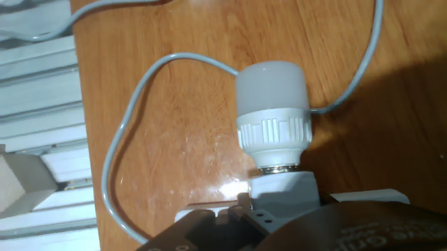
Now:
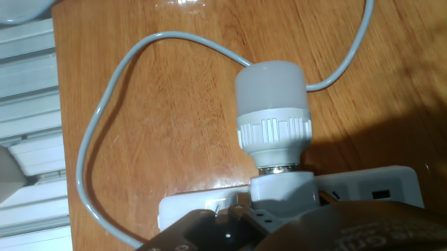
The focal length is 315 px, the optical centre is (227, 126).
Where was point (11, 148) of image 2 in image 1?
[43, 156]
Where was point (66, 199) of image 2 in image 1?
[93, 204]
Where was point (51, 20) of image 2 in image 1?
[72, 37]
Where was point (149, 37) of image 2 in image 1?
[164, 57]
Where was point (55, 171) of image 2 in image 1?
[83, 178]
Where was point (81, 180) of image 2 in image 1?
[106, 189]
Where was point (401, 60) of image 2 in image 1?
[405, 85]
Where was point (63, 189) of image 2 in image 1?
[90, 195]
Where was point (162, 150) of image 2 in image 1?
[177, 164]
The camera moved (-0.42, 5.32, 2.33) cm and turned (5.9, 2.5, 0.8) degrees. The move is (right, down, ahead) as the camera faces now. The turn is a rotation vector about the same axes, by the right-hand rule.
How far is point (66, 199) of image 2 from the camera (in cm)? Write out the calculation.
In image 1: (93, 204)
Lens distortion: small
Without the rotation = (93, 204) rotated by (-5.9, -2.5, -0.8) degrees = (73, 244)
Parallax in y = 244 − 199 = 45 px
Pixels from centre = 244 − 126 = 118 px
Depth = (focal length × move down − pixels from centre × move ahead) ÷ parallax = (315 × 5.32 − 118 × 2.33) ÷ 45 = (1675.8 − 274.94) ÷ 45 = 1400.86 ÷ 45 = 31.1 cm
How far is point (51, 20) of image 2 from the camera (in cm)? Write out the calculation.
In image 1: (72, 37)
Lens distortion: small
Without the rotation = (72, 37) rotated by (-5.9, -2.5, -0.8) degrees = (57, 72)
Parallax in y = 72 − 20 = 52 px
Pixels from centre = 72 − 126 = -54 px
Depth = (focal length × move down − pixels from centre × move ahead) ÷ parallax = (315 × 5.32 − (-54) × 2.33) ÷ 52 = (1675.8 − (-125.82)) ÷ 52 = 1801.62 ÷ 52 = 34.6 cm
